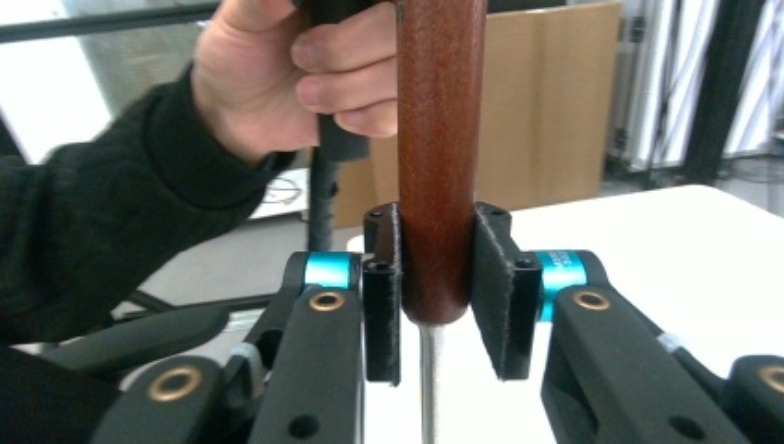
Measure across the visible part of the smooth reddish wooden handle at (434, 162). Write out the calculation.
Physical size: about 1.7 cm
Edges: (400, 162), (476, 162)
Size in the image = 476 - 400 = 76 px
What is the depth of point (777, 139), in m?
2.131
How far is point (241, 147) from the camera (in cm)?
23.3
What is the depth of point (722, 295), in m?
0.402
